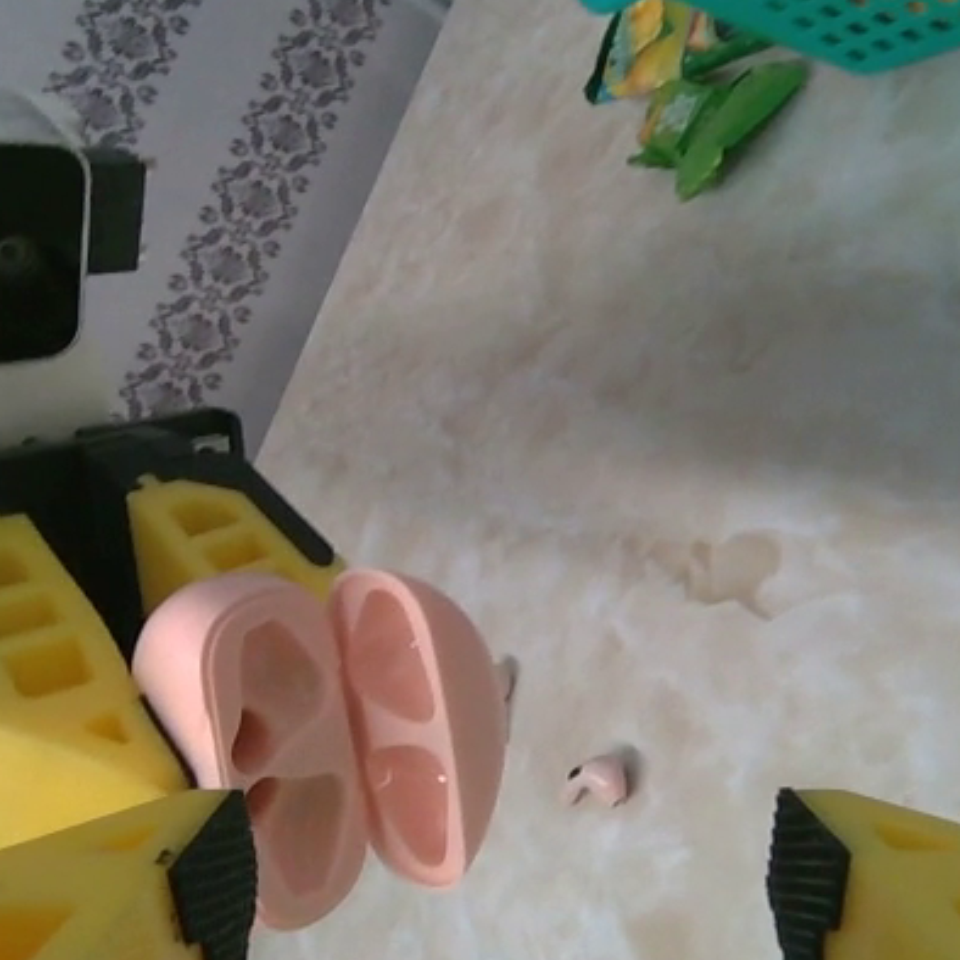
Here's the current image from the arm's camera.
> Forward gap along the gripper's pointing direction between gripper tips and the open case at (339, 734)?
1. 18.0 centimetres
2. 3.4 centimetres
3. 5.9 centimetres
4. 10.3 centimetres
2
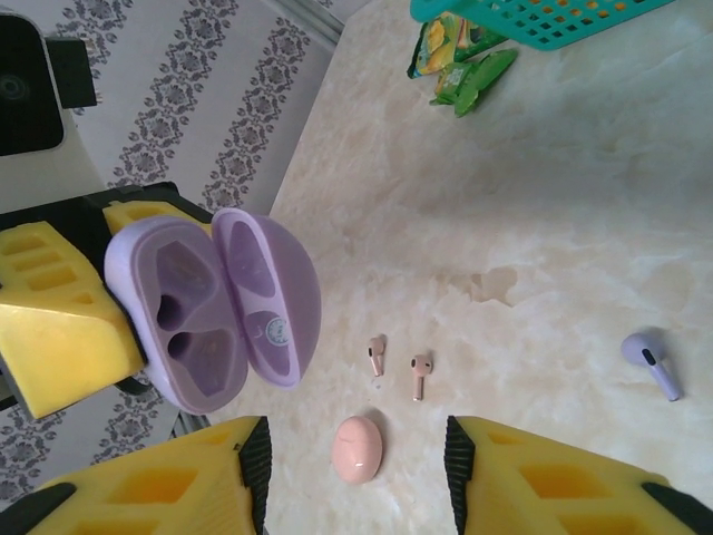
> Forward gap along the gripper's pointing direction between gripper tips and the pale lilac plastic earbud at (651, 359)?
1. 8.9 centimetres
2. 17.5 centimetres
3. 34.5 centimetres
1
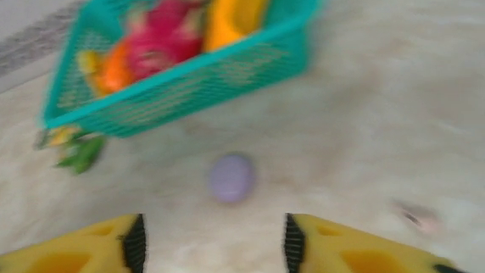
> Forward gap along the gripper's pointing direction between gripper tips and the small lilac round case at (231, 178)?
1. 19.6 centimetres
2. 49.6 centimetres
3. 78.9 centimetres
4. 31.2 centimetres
1
